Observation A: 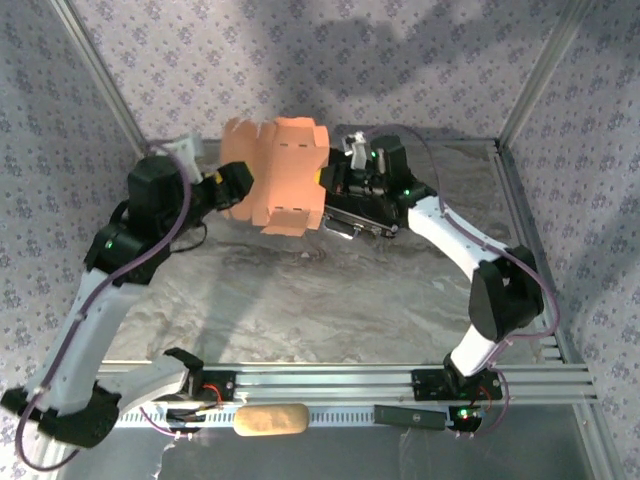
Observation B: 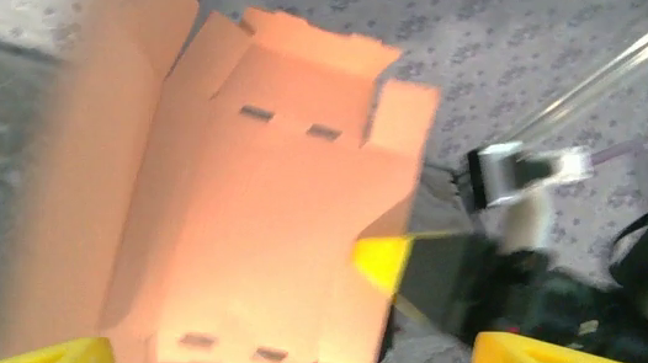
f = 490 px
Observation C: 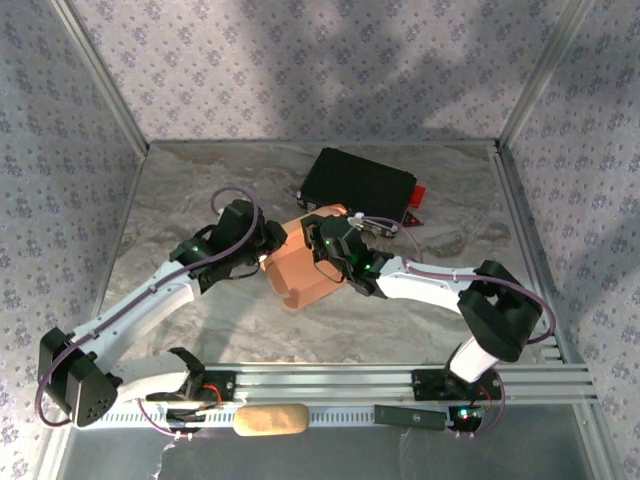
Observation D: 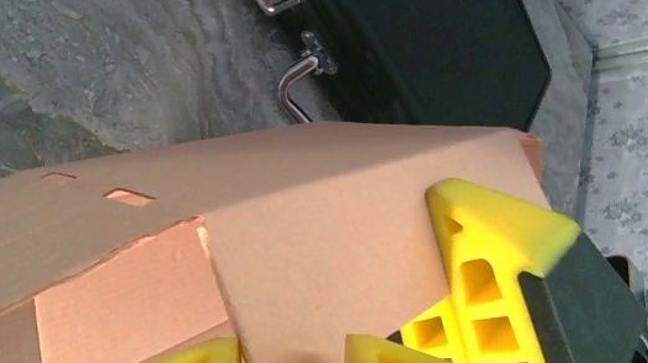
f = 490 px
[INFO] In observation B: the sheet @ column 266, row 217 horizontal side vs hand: Left
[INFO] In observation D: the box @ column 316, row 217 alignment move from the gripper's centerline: 0.5 cm to the right; 1.8 cm up
